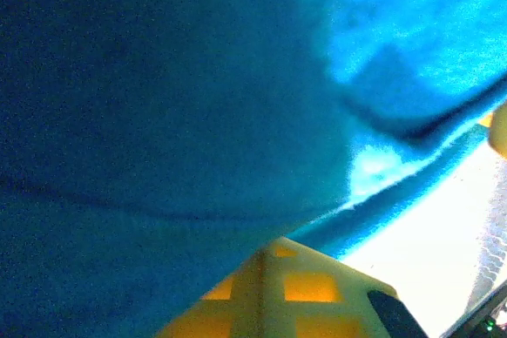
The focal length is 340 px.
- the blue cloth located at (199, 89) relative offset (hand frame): 1 centimeter to the left, 5 centimeters up, 0 centimeters forward.
